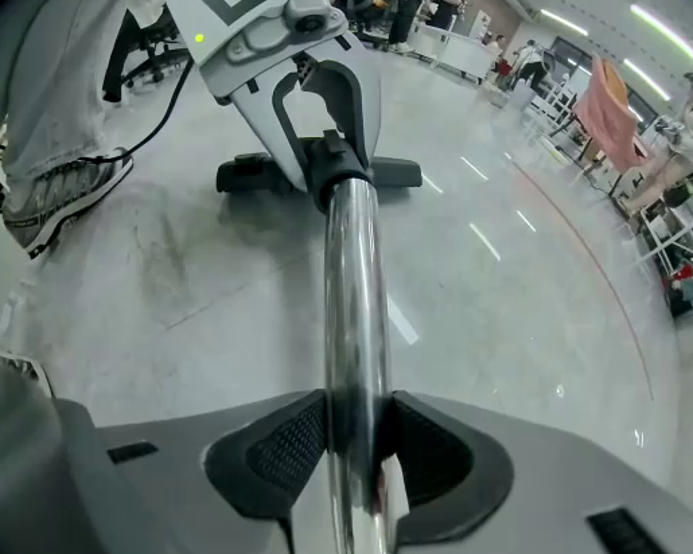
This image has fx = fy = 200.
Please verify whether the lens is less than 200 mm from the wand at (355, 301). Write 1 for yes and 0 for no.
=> 1
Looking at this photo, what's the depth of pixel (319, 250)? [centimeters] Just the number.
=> 22.3
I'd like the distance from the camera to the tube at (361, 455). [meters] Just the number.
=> 0.082
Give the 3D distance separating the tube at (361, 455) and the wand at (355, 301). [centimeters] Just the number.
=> 8.3
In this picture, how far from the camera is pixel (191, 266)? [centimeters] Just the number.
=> 19.8
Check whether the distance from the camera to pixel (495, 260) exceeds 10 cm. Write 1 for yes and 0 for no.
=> 1
